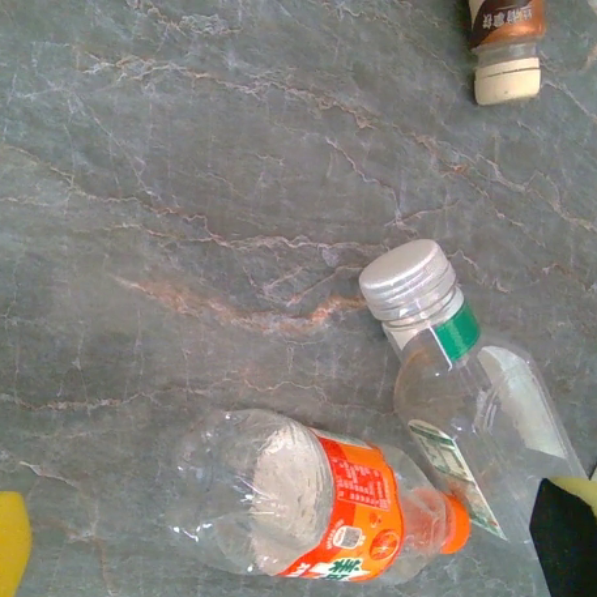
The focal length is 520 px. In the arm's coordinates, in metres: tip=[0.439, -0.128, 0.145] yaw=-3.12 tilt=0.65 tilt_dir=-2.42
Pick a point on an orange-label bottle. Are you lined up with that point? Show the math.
Orange-label bottle: pixel (361, 542)
Spot straight below the gripper: (120, 390)
Offset right in the image: about 0.076 m
Offset up in the image: about -0.058 m
Image right, in the arm's axes = (cos(yaw), sin(yaw)) = (cos(-3.12), sin(-3.12)) = (-1.000, -0.022)
Image up, in the arm's axes = (-sin(yaw), cos(yaw)) = (0.022, -1.000)
Move = offset right * image right + offset up * image up = 0.076 * (-1.000, -0.022) + (-0.058) * (0.022, -1.000) = (-0.077, 0.056) m
New position = tip + move = (0.439, -0.128) + (-0.077, 0.056) = (0.362, -0.072) m
Length of the move = sqrt((-0.077)^2 + 0.056^2) = 0.095 m
Lined up (within 0.02 m)? 0.095 >= 0.02, so no
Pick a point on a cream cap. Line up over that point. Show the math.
Cream cap: pixel (503, 81)
Spot straight below the gripper: (120, 390)
Offset right in the image: about 0.195 m
Offset up in the image: about 0.147 m
Image right, in the arm's axes = (cos(yaw), sin(yaw)) = (cos(-3.12), sin(-3.12)) = (-1.000, -0.022)
Image up, in the arm's axes = (-sin(yaw), cos(yaw)) = (0.022, -1.000)
Move = offset right * image right + offset up * image up = 0.195 * (-1.000, -0.022) + 0.147 * (0.022, -1.000) = (-0.192, -0.151) m
New position = tip + move = (0.439, -0.128) + (-0.192, -0.151) = (0.247, -0.279) m
Length of the move = sqrt((-0.192)^2 + (-0.151)^2) = 0.244 m
Lined up before moving (within 0.02 m)? 0.244 >= 0.02, so no
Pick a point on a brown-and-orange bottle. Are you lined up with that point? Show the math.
Brown-and-orange bottle: pixel (508, 26)
Spot straight below the gripper: (120, 390)
Offset right in the image: about 0.190 m
Offset up in the image: about 0.170 m
Image right, in the arm's axes = (cos(yaw), sin(yaw)) = (cos(-3.12), sin(-3.12)) = (-1.000, -0.022)
Image up, in the arm's axes = (-sin(yaw), cos(yaw)) = (0.022, -1.000)
Move = offset right * image right + offset up * image up = 0.190 * (-1.000, -0.022) + 0.170 * (0.022, -1.000) = (-0.186, -0.174) m
New position = tip + move = (0.439, -0.128) + (-0.186, -0.174) = (0.253, -0.302) m
Length of the move = sqrt((-0.186)^2 + (-0.174)^2) = 0.255 m
Lined up (within 0.02 m)? 0.255 >= 0.02, so no
